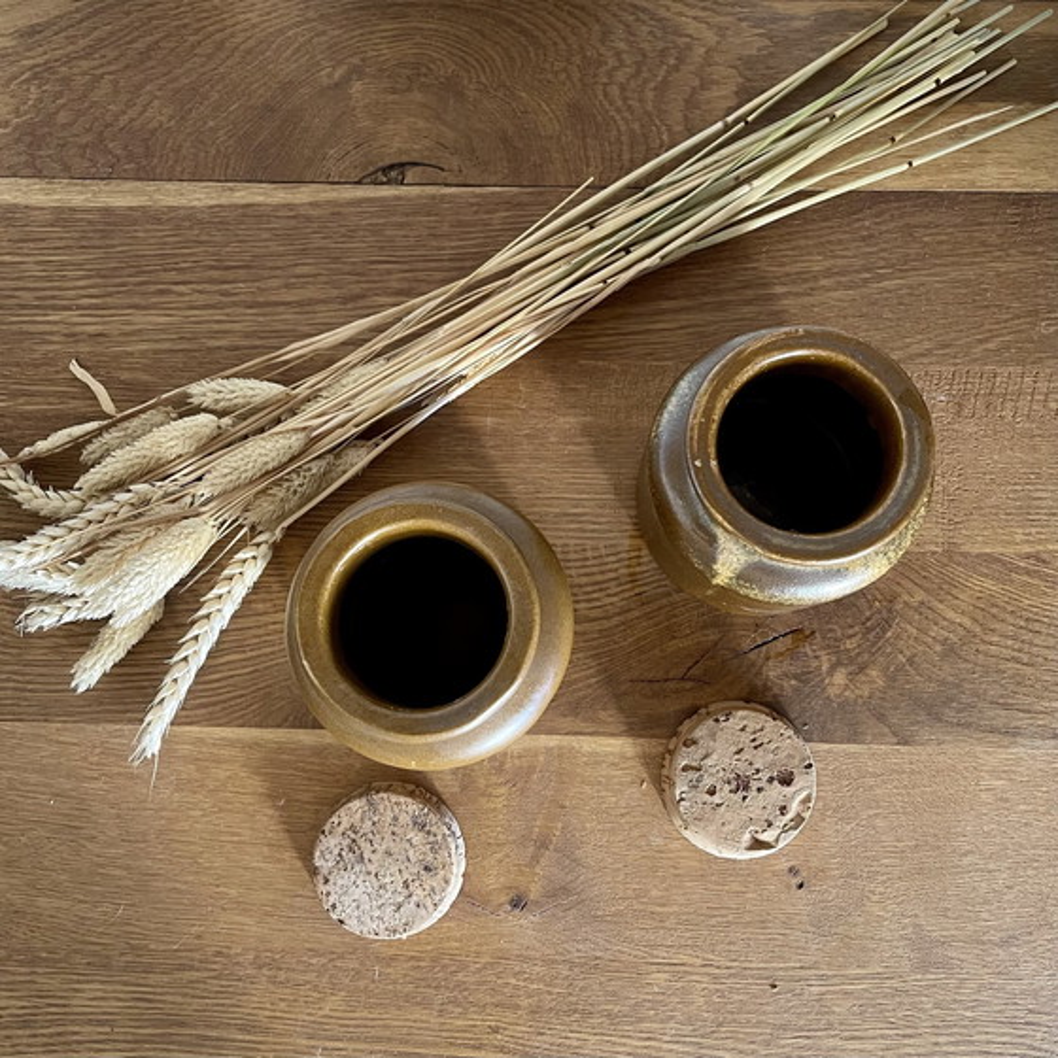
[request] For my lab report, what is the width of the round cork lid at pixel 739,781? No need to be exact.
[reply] About 6 cm across.
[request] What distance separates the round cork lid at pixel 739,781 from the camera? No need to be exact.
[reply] Somewhere near 54 cm.
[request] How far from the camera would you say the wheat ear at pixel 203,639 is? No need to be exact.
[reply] It's about 52 cm away.
